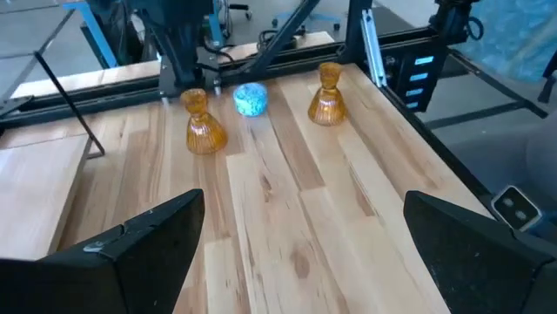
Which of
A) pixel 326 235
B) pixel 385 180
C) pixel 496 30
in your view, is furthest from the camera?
pixel 496 30

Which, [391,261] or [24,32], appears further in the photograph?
[24,32]

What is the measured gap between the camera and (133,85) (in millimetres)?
612

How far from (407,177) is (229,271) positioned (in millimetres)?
276

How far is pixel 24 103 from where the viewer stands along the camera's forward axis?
57.0 cm

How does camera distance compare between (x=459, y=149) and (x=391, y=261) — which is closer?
(x=391, y=261)

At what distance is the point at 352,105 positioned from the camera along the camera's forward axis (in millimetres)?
531

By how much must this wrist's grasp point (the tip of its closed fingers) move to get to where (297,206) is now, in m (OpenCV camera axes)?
(0.013, 0.045, 0.276)

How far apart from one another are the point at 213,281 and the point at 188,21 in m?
0.29

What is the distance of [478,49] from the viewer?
8.526 ft

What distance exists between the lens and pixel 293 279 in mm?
319

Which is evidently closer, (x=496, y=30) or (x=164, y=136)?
(x=164, y=136)

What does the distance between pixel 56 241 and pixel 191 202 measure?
1.117 feet

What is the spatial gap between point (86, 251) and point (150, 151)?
0.46 meters

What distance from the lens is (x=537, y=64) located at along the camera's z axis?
7.098 ft

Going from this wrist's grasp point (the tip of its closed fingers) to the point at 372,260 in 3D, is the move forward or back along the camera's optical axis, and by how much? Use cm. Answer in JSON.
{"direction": "forward", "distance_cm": 21.7}

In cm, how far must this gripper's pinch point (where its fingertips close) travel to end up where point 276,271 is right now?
24.3

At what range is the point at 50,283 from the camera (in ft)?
0.14

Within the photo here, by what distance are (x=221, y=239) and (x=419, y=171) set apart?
297mm

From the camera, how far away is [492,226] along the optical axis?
7.5 cm

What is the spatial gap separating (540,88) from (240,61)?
2.61 meters

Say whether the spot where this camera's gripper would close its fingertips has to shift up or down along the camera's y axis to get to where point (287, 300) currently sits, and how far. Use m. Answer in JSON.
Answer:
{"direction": "down", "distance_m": 0.133}

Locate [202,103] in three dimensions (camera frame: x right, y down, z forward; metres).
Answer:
(-0.119, -0.085, 0.429)

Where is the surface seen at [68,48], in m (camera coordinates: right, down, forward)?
(-2.125, -1.109, 2.793)

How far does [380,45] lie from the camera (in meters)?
0.68

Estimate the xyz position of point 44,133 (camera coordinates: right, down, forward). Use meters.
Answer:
(-0.448, -0.050, 0.530)

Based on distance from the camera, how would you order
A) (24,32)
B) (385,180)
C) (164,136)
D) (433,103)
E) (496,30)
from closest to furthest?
1. (385,180)
2. (164,136)
3. (433,103)
4. (496,30)
5. (24,32)
